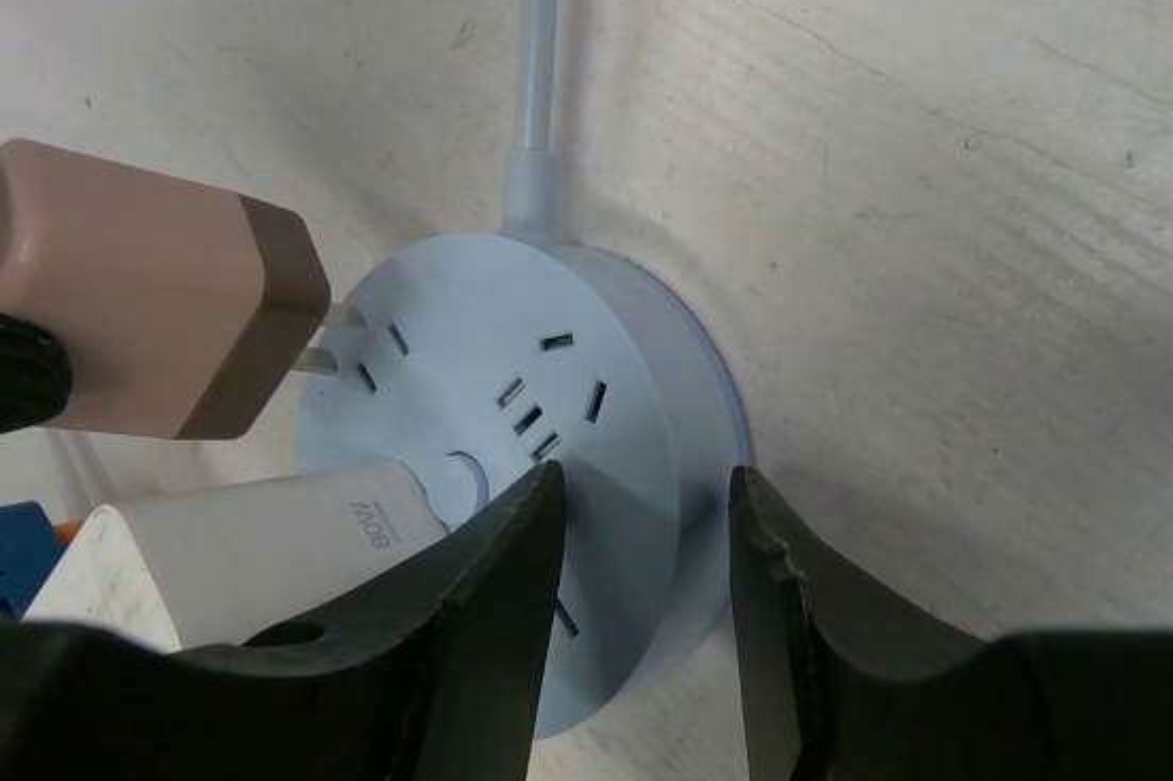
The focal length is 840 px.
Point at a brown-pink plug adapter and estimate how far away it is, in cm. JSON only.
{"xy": [162, 301], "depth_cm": 12.2}
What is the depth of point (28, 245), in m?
0.108
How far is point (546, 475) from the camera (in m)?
0.138
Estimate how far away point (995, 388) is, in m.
0.141
